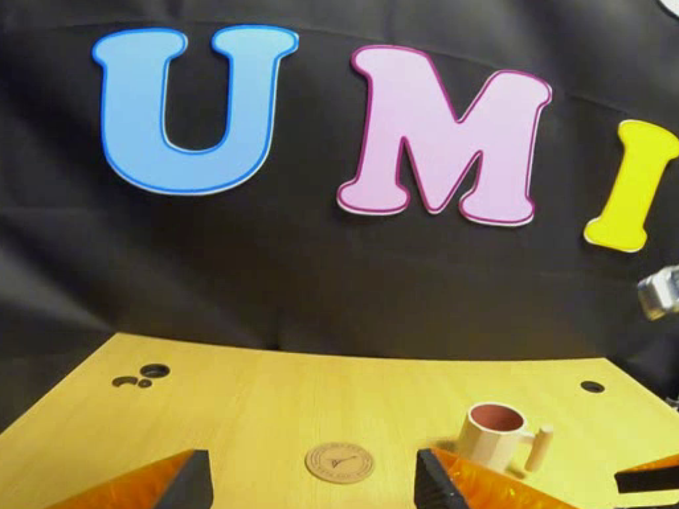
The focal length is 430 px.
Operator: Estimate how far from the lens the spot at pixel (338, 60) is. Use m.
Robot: 0.607 m
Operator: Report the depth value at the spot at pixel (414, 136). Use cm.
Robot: 65.6 cm
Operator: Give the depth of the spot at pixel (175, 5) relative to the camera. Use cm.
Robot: 54.1 cm
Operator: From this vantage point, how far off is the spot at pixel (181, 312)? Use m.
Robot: 0.763 m
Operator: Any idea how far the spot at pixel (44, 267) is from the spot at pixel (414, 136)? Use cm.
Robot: 71.5 cm
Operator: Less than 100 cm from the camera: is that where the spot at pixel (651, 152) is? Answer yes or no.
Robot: Yes
